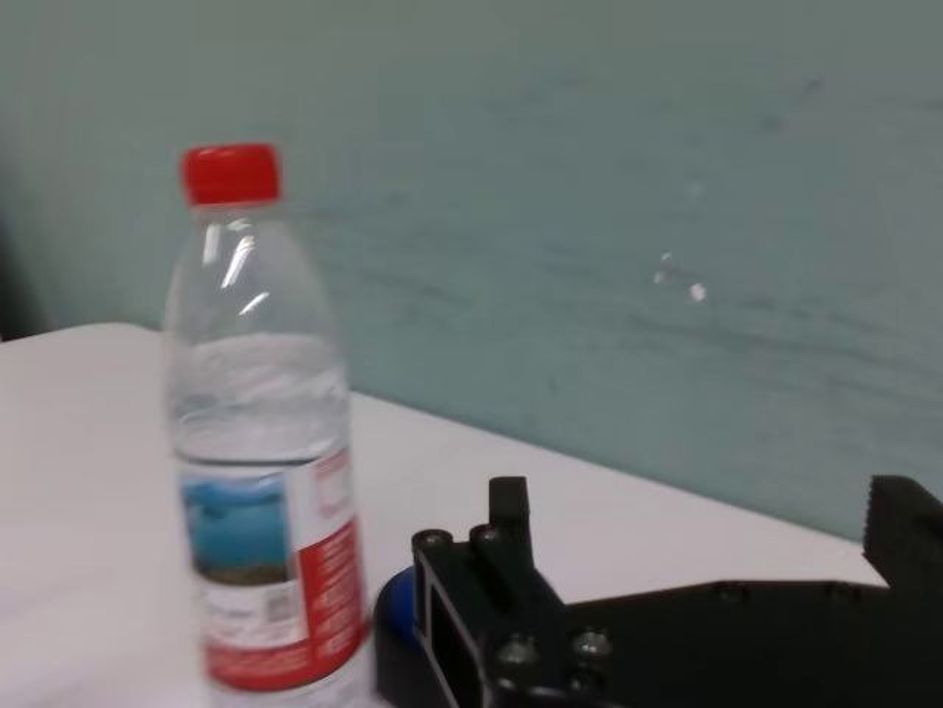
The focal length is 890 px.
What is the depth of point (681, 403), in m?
0.539
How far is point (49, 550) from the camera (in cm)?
51.5
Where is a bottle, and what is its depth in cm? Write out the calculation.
Pixel: (265, 441)
Edges: (169, 429), (349, 413)
Span in the image = √((349 - 169)² + (429 - 413)²) = 181 px
True span ≈ 6.2 cm
Depth = focal length · true span / span in the image = 890 · 6.2 / 181 = 30.5 cm
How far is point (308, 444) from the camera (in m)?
0.308
